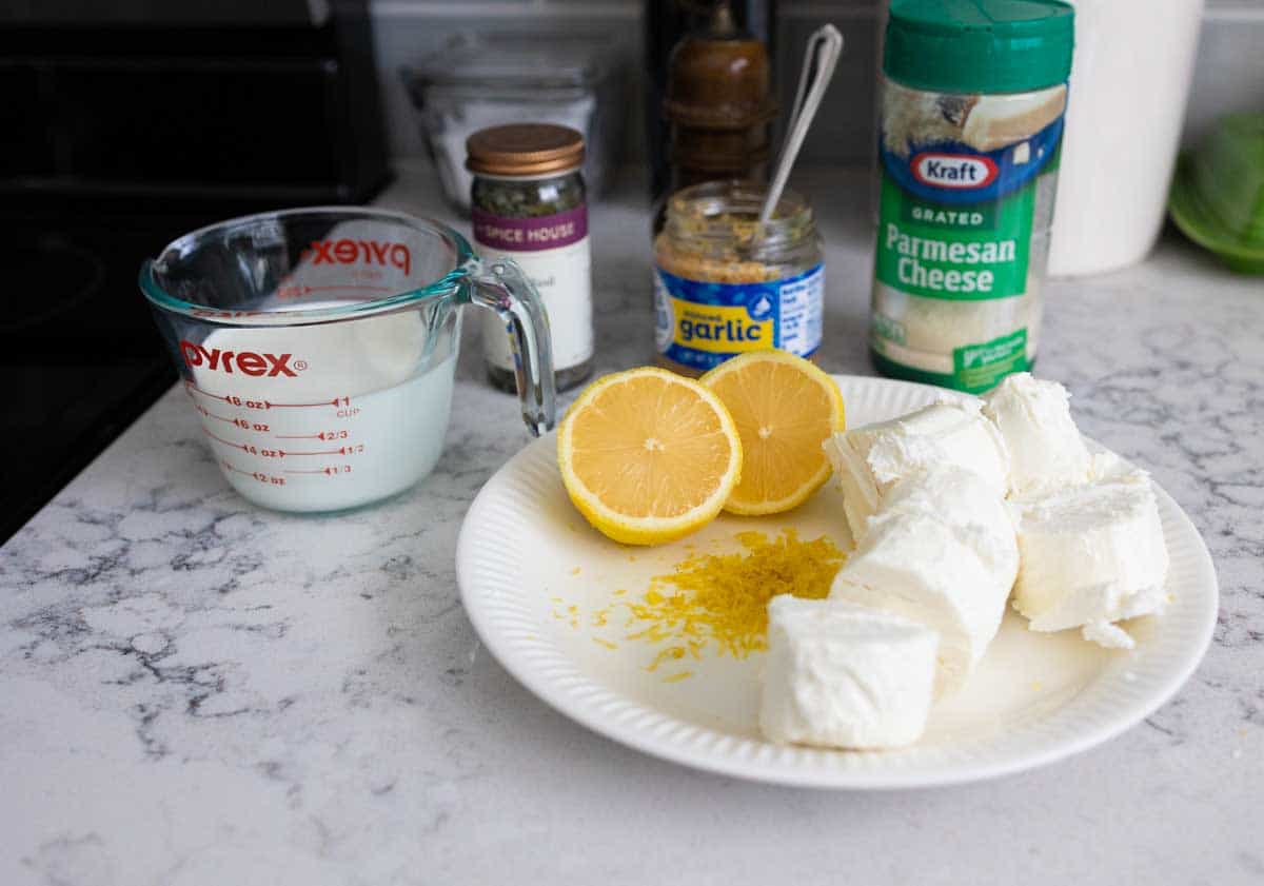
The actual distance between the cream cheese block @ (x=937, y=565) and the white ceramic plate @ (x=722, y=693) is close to 3.0 inches.
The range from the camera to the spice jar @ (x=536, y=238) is 27.9 inches.
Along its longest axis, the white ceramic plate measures 8.6 inches.
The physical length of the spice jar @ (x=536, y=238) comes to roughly 4.0 inches.
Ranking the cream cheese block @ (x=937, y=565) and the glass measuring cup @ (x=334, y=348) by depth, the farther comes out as the glass measuring cup.
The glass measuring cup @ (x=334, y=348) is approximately 4.1 inches in width.
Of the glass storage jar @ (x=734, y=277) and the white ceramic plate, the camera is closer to the white ceramic plate.
